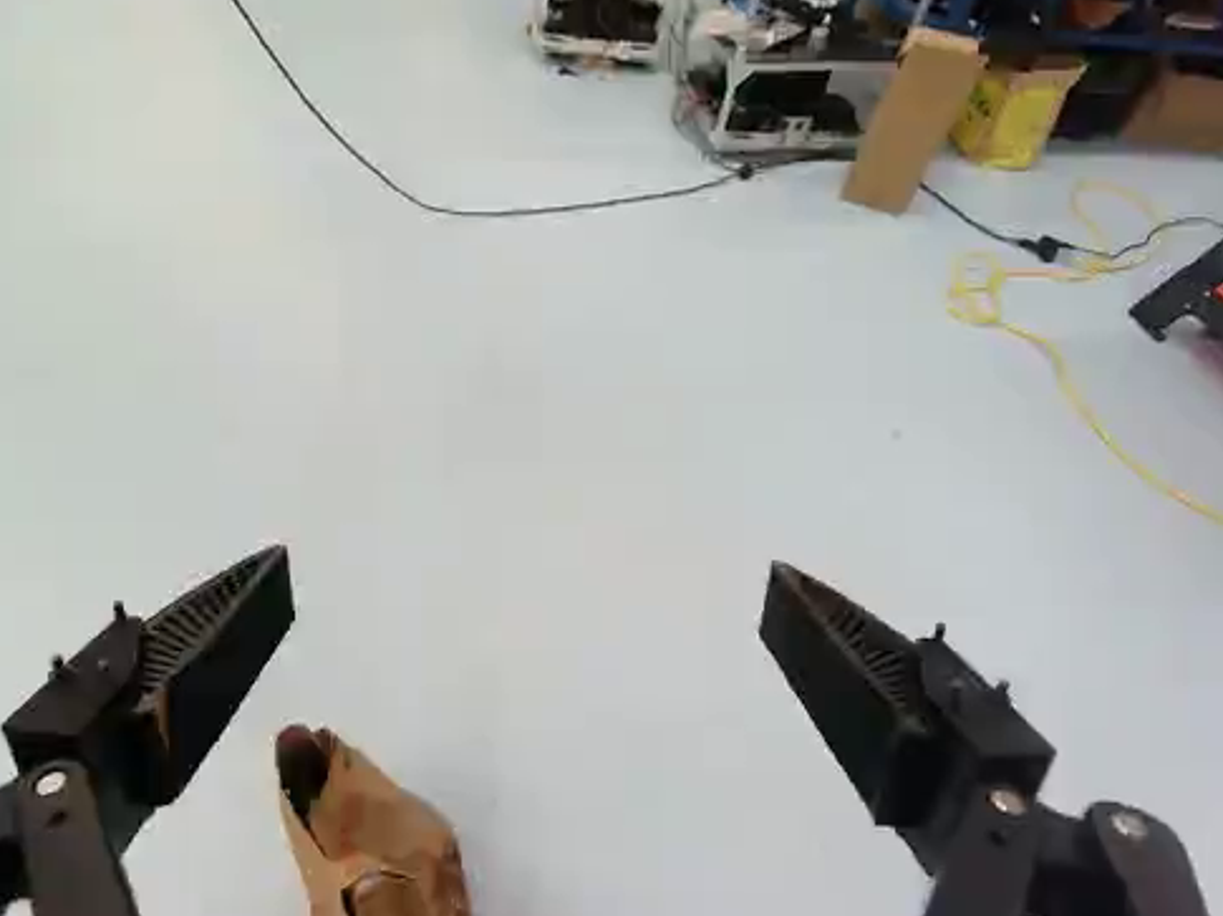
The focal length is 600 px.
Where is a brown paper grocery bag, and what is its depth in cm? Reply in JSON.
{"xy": [404, 889], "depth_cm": 59.6}
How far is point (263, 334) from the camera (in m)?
1.436
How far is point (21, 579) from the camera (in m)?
1.027
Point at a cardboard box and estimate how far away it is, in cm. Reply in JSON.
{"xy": [941, 66], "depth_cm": 163.2}
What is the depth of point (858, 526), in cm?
112.7
